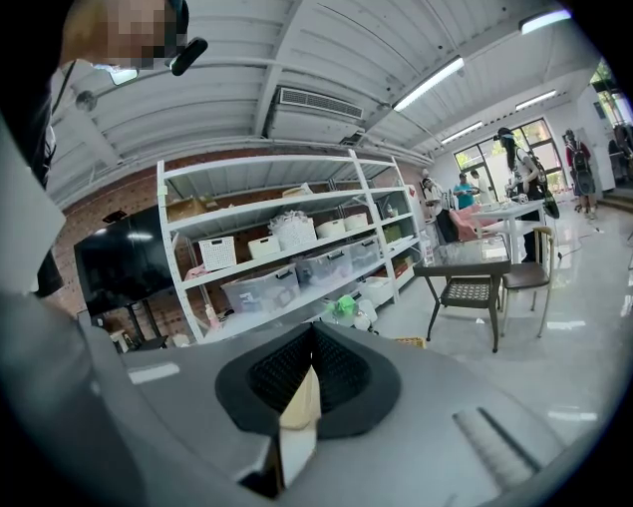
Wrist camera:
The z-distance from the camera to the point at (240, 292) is 1.13m.
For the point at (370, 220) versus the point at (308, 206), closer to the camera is the point at (308, 206).
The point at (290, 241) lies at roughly 1.27m from the camera.
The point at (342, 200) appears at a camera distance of 1.78m.
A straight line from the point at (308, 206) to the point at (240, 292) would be 1.08m long.
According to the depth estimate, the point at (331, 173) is 1.92m from the camera.
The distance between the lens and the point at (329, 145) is 2.17m.
